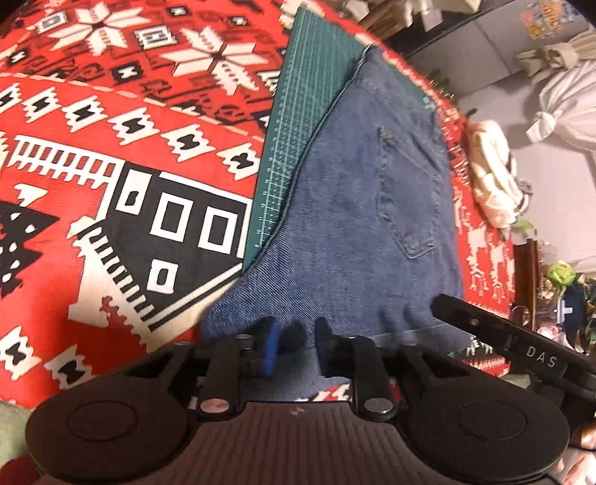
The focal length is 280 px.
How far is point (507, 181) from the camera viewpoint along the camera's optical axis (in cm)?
38.5

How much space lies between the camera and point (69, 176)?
5.06 inches

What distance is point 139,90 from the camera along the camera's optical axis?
6.18 inches

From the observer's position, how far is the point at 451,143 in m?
0.410

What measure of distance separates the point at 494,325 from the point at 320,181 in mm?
165

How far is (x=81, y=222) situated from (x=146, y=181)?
0.171 ft

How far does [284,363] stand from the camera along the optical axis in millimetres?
174

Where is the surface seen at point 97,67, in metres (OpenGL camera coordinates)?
(-0.159, 0.153, -0.136)

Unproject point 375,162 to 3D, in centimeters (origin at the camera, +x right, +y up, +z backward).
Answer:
(7.6, 9.5, -25.1)

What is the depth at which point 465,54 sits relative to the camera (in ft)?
3.638

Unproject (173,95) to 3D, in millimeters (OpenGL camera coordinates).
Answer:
(-96, 128, -171)

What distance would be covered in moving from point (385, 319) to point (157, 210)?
0.210 metres

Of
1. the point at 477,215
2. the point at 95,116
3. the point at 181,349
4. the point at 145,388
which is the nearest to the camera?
the point at 145,388

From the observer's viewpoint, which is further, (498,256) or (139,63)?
(498,256)

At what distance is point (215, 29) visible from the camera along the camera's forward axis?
0.195 metres

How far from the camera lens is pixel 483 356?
14.89 inches

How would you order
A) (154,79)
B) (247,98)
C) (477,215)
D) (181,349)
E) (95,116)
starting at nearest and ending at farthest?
(181,349) → (95,116) → (154,79) → (247,98) → (477,215)

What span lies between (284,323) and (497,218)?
452 millimetres

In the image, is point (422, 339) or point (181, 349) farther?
point (422, 339)

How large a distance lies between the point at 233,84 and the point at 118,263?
6.76 inches

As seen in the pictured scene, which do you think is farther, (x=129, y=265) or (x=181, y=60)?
(x=181, y=60)

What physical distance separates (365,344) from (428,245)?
0.750ft

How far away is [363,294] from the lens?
232 millimetres
